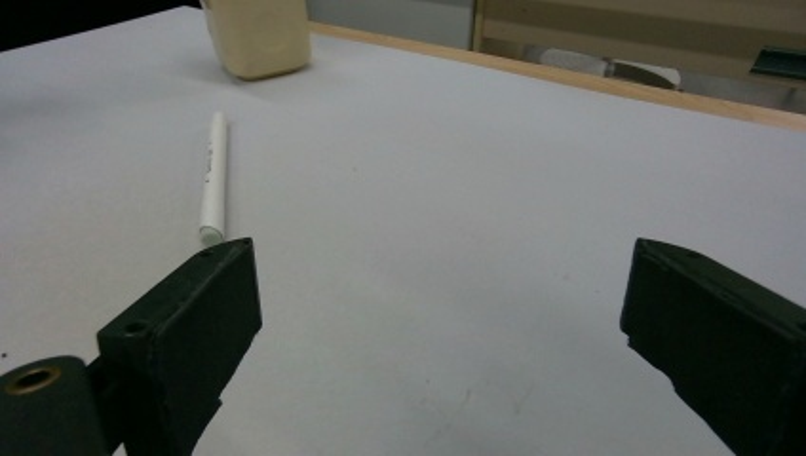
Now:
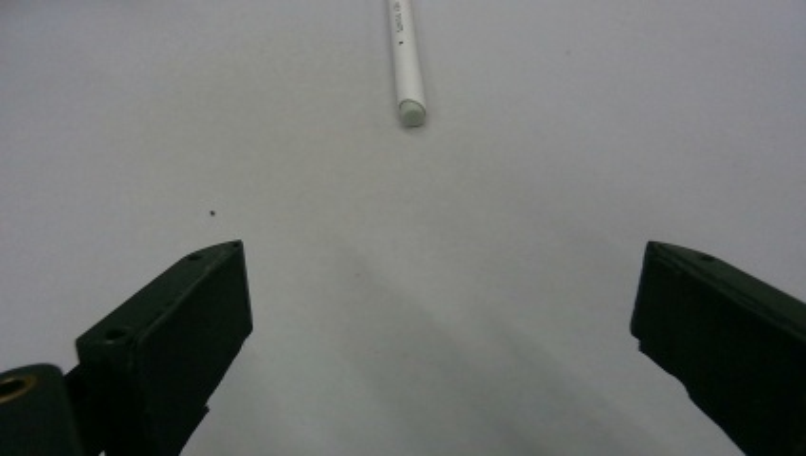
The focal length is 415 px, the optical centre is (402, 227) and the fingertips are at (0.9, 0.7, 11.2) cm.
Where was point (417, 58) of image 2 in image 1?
[222, 192]
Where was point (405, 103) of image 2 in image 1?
[203, 229]
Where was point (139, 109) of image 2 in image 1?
out of view
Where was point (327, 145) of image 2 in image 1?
[134, 274]
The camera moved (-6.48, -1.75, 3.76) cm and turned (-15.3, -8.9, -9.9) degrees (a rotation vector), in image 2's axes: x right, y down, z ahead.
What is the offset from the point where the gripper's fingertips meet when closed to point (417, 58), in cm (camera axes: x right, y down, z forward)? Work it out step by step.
In image 1: (222, 192)
Lens distortion: small
Without the rotation = (222, 192) rotated by (15.3, 8.9, 9.9) degrees = (303, 54)
Parallax in x = 303 - 417 = -114 px
Pixels from centre = 303 - 402 = -99 px
Depth = (focal length · move right - pixels from centre · move ahead) / parallax = (415 · (-6.48) - (-99) · 3.76) / (-114) = (-2689.2 - (-372.24)) / (-114) = -2316.96 / (-114) = 20.3 cm
Right of the camera = (x - centre x) · depth / focal length = (417 - 402) · 20.3 / 415 = 0.7 cm
Down from the camera = (y - centre y) · depth / focal length = (58 - 227) · 20.3 / 415 = -8.3 cm
Offset = (right, down, depth) - fingertips = (0.7, -8.3, 20.3) - (0.9, 0.7, 11.2) = (-0.2, -9.0, 9.1) cm
If I closed now, would that point be between the fingertips? no
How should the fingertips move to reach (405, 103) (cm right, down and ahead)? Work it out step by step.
In image 1: (203, 229)
Lens distortion: small
Without the rotation = (203, 229) rotated by (15.3, 8.9, 9.9) degrees = (283, 90)
Parallax in x = 283 - 405 = -122 px
Pixels from centre = 283 - 402 = -119 px
Depth = (focal length · move right - pixels from centre · move ahead) / parallax = (415 · (-6.48) - (-119) · 3.76) / (-122) = (-2689.2 - (-447.44)) / (-122) = -2241.76 / (-122) = 18.4 cm
Right of the camera = (x - centre x) · depth / focal length = (405 - 402) · 18.4 / 415 = 0.1 cm
Down from the camera = (y - centre y) · depth / focal length = (103 - 227) · 18.4 / 415 = -5.5 cm
Offset = (right, down, depth) - fingertips = (0.1, -5.5, 18.4) - (0.9, 0.7, 11.2) = (-0.8, -6.2, 7.2) cm
If I closed now, would that point be between the fingertips? no
